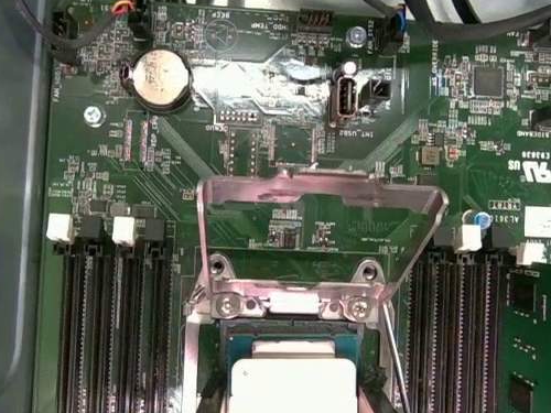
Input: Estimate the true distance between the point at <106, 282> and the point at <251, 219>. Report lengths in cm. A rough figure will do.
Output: 6
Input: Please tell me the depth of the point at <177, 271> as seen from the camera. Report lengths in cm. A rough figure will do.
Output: 16
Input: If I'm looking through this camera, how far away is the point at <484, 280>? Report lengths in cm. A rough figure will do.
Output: 16
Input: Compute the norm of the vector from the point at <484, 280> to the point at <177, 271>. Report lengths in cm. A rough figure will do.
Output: 11
